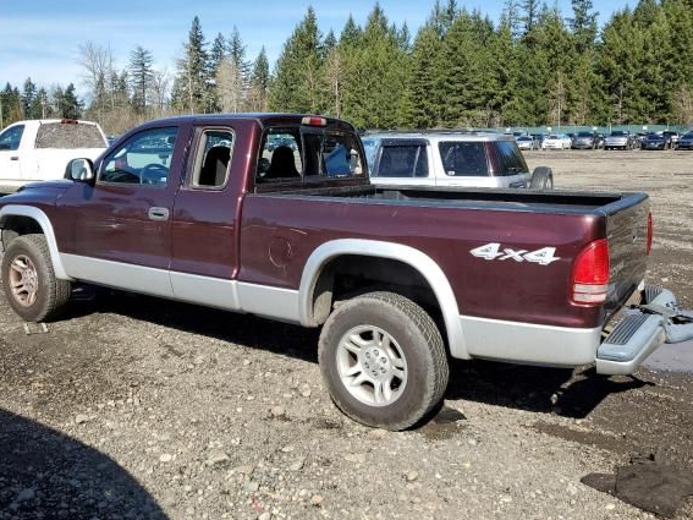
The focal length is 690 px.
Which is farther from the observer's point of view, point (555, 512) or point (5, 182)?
point (5, 182)

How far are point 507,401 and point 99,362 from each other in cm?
316

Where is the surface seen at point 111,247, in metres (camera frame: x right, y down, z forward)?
(-1.93, -0.10, 5.69)

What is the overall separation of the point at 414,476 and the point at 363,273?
142 cm

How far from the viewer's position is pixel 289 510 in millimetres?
3429

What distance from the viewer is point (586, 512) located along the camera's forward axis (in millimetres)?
3437

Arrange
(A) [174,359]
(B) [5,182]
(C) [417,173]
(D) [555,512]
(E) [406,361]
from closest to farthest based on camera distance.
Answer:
(D) [555,512]
(E) [406,361]
(A) [174,359]
(C) [417,173]
(B) [5,182]

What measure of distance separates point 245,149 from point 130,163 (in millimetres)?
1324

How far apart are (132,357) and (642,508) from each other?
3.90 meters

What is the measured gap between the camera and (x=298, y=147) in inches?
222

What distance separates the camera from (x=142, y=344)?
19.7 ft

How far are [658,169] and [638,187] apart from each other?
11694 millimetres

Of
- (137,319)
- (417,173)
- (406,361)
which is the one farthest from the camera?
(417,173)

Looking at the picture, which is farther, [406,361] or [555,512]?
[406,361]

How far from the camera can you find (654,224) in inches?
541

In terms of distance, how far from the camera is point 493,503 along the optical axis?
351cm

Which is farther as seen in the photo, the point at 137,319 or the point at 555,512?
the point at 137,319

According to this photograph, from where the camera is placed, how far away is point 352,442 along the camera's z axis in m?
4.20

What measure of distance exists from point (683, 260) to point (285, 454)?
310 inches

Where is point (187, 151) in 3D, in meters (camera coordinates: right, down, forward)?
(-1.22, -0.83, 5.29)

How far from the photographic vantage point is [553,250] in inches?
145

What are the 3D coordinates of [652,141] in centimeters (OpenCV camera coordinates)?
(2559, -994, 5835)

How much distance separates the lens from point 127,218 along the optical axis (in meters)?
5.54
